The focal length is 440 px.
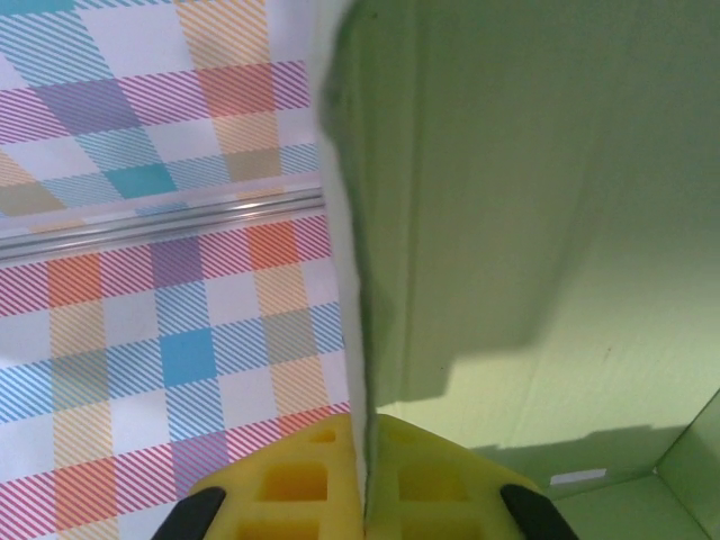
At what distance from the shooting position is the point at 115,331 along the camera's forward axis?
0.753m

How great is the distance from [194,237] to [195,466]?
1.294 ft

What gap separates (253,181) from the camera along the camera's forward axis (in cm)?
76.8

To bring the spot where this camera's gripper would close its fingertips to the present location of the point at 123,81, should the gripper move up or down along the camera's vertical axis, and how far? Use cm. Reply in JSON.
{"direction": "up", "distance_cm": 25.3}

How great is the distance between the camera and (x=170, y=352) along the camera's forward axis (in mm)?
752

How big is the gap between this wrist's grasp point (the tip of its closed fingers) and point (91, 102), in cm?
58.0

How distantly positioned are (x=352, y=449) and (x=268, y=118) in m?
0.607

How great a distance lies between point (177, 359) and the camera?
749mm

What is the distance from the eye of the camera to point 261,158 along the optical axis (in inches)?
27.76

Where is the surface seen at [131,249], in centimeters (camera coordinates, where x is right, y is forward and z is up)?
(-40.8, 80.1, 4.1)

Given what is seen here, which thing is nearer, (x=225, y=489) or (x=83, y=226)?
(x=225, y=489)

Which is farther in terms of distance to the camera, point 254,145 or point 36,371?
point 36,371

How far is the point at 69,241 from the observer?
775 millimetres

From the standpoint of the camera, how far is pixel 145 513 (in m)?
0.673

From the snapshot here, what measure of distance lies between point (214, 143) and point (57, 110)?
193 millimetres

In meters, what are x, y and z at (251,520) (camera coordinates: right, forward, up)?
(-0.014, 0.058, -0.033)

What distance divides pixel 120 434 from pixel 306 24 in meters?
0.661

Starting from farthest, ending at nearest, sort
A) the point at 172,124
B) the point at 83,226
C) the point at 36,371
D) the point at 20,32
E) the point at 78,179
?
the point at 83,226, the point at 36,371, the point at 78,179, the point at 172,124, the point at 20,32

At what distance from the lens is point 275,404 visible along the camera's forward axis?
0.742m

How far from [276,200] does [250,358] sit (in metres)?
0.294

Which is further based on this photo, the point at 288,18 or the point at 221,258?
the point at 221,258

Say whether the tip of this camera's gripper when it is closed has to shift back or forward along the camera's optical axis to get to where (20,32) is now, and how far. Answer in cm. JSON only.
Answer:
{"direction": "forward", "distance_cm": 32.7}

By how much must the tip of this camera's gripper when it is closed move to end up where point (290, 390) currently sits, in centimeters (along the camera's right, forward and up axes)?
(-11.0, 66.0, -16.8)

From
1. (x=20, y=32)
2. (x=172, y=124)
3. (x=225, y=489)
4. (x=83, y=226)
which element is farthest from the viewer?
(x=83, y=226)

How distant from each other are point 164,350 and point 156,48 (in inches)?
18.95

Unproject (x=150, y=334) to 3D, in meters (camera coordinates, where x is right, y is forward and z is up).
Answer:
(-0.352, 0.757, -0.109)

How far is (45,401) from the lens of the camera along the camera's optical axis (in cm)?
70.8
